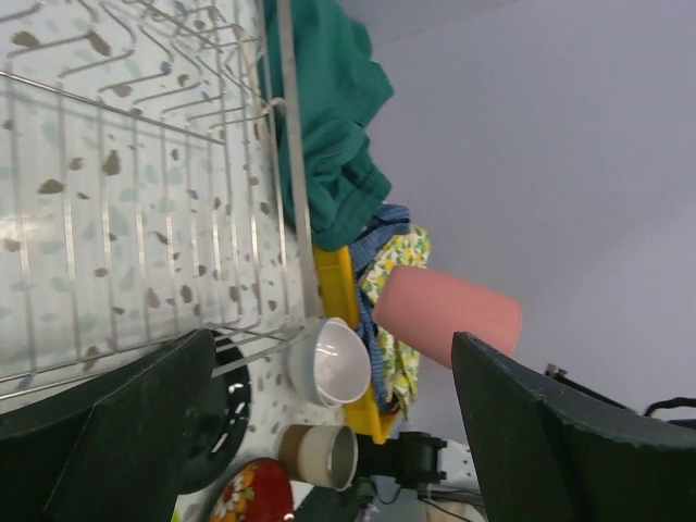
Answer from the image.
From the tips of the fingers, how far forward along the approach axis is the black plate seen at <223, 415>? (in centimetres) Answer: About 9.9 centimetres.
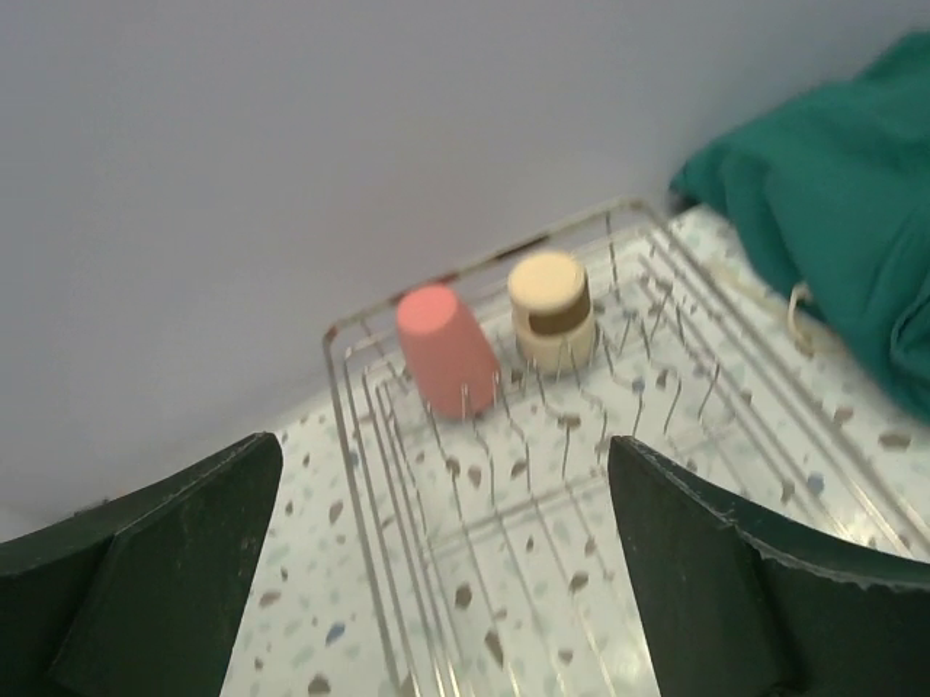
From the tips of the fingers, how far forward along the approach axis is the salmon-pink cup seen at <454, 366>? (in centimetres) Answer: About 21.8 centimetres.
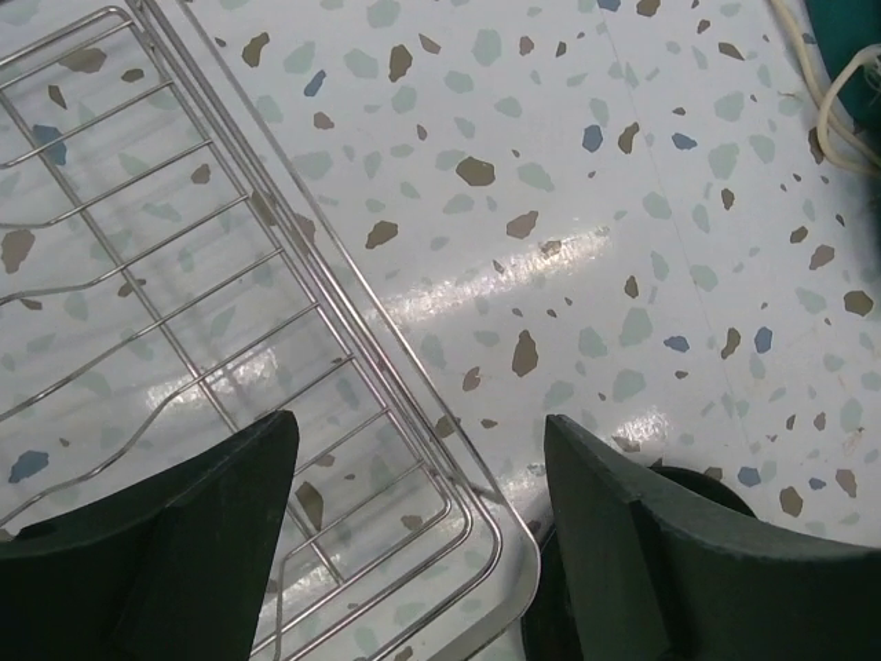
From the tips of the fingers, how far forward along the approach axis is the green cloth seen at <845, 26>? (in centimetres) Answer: About 26.0 centimetres.
